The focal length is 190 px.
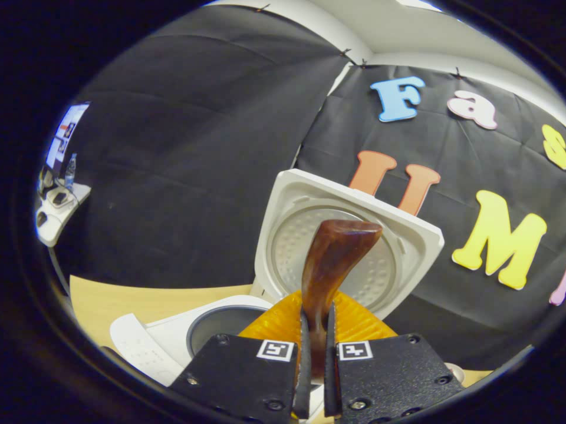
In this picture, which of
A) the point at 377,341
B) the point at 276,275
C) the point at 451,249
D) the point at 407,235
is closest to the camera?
the point at 377,341

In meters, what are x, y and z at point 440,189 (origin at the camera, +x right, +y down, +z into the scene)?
(0.484, -0.083, 0.429)

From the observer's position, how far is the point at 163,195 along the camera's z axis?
74.5cm

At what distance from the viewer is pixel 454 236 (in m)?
0.378

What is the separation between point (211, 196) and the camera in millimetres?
766

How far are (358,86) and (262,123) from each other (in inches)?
17.97

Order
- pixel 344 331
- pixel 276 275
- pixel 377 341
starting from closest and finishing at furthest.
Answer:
pixel 377 341 < pixel 344 331 < pixel 276 275

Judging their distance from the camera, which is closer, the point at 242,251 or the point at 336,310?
the point at 336,310

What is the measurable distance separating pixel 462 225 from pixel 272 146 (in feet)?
2.413

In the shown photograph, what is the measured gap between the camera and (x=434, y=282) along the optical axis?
0.383 meters

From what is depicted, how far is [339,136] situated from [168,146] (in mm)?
722

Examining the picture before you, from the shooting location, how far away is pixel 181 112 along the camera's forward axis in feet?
2.083

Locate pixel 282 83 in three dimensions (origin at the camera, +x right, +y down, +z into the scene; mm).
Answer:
(-37, -664, 672)

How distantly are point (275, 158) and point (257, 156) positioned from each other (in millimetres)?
77

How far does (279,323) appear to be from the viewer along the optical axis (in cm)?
9.2

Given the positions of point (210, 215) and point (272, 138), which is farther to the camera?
point (210, 215)

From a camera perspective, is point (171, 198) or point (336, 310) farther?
point (171, 198)

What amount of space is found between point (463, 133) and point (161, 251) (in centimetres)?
145.4

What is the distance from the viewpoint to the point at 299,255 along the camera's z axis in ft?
0.686

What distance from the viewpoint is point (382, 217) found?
0.536 ft

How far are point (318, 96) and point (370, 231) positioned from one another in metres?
0.772

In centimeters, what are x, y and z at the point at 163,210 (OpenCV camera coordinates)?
(-58.0, -1.0, 76.7)

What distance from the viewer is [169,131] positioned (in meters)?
0.643
